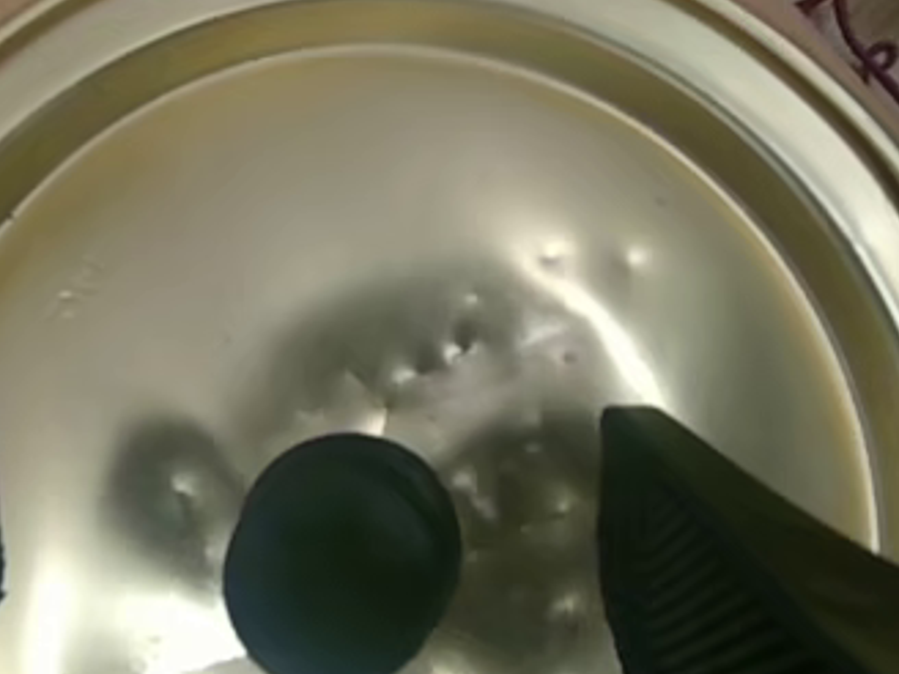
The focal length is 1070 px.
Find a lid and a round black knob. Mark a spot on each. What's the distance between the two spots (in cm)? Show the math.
Lid: pixel (439, 182), depth ≈ 14.7 cm
Round black knob: pixel (343, 560), depth ≈ 11.1 cm
Difference in the image plane ≈ 4.1 cm
Depth difference = 14.7 - 11.1 = 3.6 cm
Straight-line distance = √(difference in the image plane² + depth difference²) = √(4.1² + 3.6²) = 5.5 cm
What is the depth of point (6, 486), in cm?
14.4
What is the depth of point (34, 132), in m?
0.15
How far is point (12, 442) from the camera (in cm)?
14.5
